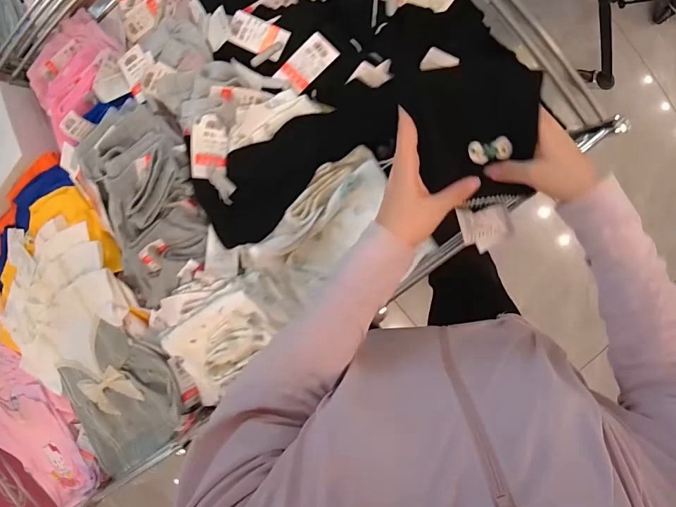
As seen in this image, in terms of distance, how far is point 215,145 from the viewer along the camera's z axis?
22.98 inches

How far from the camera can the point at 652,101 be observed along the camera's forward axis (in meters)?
1.171

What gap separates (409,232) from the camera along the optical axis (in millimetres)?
387

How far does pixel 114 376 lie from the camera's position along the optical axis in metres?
0.664

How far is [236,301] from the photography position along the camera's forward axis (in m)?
0.564

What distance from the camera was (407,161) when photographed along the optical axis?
0.379m

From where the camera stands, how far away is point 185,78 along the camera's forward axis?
58.1 cm

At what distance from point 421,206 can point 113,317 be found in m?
0.532

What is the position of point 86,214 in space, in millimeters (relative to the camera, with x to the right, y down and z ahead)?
(-431, -51, 641)

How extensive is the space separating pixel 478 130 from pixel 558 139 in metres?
0.219

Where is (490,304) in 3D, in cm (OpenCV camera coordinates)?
(28.9, 10.1, 79.1)

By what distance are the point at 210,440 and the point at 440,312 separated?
54.2cm

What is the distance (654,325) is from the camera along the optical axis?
0.292 m

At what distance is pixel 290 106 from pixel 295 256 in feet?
0.643

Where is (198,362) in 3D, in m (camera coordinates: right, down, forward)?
(-0.210, 0.160, 0.600)

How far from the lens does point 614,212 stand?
0.310 m
